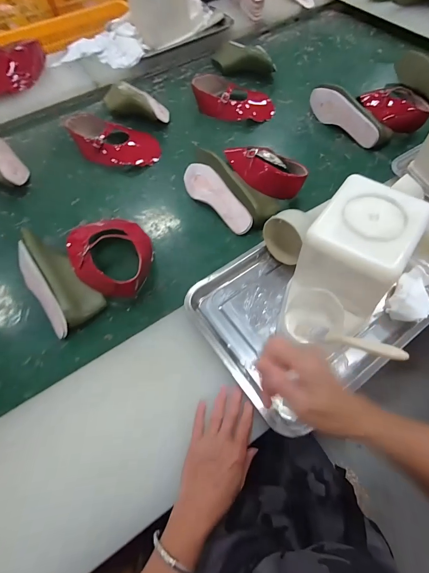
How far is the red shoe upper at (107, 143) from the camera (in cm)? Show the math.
Opposite edges: (65, 124), (160, 157)
Real size: about 26.7 cm
Apparent size = sqrt((160 - 65)^2 + (157 - 124)^2) = 101 px
Focal length: about 290 px
Distance = focal length * real size / apparent size = 290 * 26.7 / 101 = 76.7 cm
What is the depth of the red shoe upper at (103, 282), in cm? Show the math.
Opposite edges: (68, 257), (153, 257)
Real size: about 17.2 cm
Apparent size = 153 - 68 = 85 px
Distance = focal length * real size / apparent size = 290 * 17.2 / 85 = 58.7 cm
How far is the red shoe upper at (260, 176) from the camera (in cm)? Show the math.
Opposite edges: (224, 150), (301, 189)
Real size: about 19.7 cm
Apparent size = sqrt((301 - 224)^2 + (189 - 150)^2) = 86 px
Distance = focal length * real size / apparent size = 290 * 19.7 / 86 = 66.4 cm
